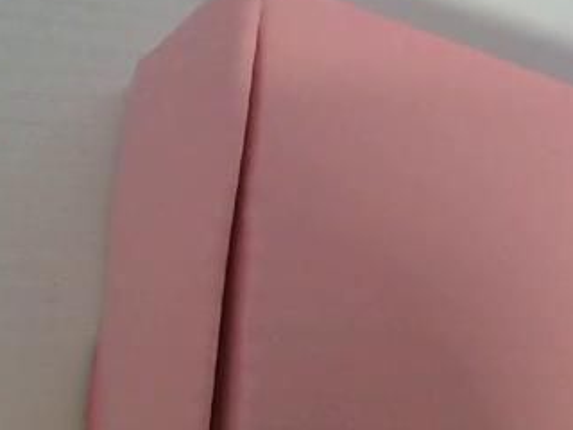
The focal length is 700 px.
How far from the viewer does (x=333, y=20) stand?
0.299 feet

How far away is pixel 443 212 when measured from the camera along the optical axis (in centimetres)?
9.3

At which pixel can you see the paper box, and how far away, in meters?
(471,326), 0.092 meters

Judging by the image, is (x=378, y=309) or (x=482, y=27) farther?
(x=482, y=27)

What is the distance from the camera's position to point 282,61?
8.7 centimetres

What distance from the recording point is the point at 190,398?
0.078m

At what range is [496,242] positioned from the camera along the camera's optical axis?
9.6cm

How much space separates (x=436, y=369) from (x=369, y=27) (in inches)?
1.77

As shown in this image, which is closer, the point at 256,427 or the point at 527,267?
the point at 256,427

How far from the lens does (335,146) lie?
0.288 feet

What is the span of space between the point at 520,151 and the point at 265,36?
0.135 ft

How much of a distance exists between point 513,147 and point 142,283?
0.056 meters

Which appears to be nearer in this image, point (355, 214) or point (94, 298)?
point (355, 214)

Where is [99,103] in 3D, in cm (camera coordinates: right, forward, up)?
(-3.0, 11.9, 1.8)

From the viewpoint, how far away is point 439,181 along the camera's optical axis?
94mm

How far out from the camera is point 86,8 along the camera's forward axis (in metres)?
0.119

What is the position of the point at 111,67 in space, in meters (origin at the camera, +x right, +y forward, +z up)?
(-0.029, 0.120, 0.024)
